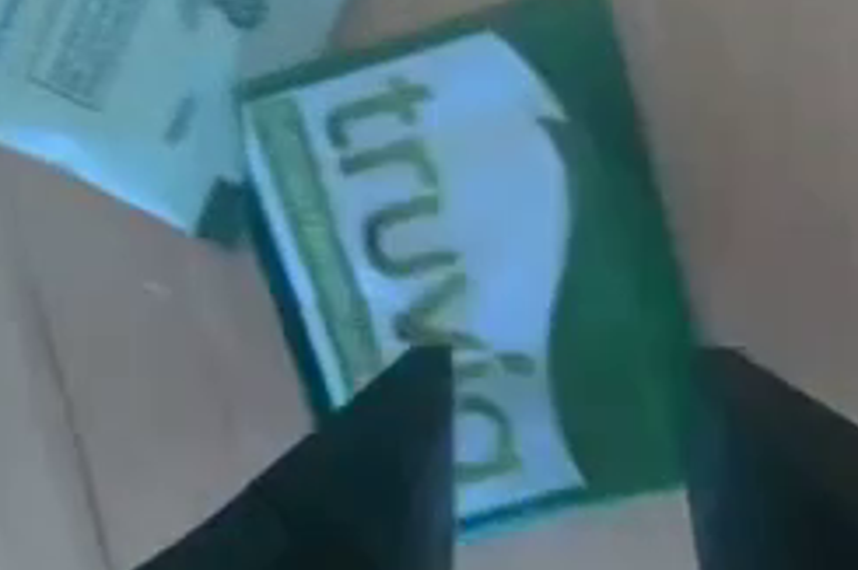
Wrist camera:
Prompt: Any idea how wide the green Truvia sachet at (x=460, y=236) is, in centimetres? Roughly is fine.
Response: 4

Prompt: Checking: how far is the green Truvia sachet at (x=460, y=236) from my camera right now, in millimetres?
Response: 116

